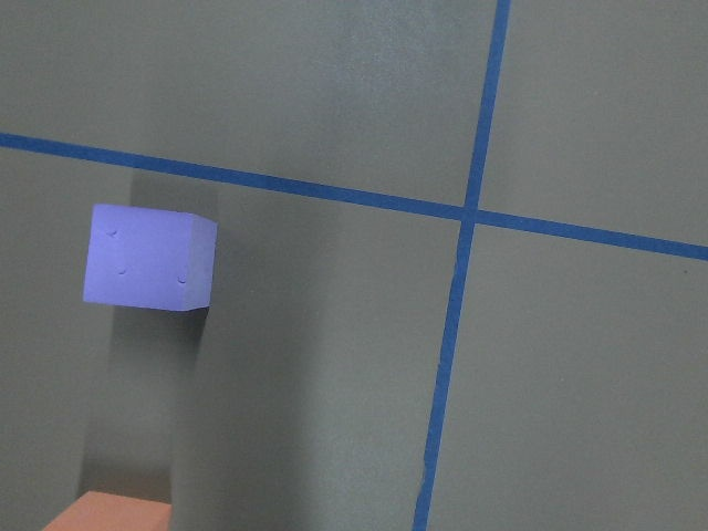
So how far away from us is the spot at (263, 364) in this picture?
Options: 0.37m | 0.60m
0.37m

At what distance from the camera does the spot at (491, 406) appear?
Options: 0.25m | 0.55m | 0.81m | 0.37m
0.37m

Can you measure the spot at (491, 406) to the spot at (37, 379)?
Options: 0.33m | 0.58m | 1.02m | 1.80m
0.33m

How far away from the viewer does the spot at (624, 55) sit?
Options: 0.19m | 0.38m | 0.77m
0.38m

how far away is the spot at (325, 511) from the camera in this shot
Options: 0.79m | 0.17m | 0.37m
0.37m

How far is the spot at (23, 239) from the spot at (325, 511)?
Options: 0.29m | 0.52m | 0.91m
0.29m

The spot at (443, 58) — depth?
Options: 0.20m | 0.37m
0.37m

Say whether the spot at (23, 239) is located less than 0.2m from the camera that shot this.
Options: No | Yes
No

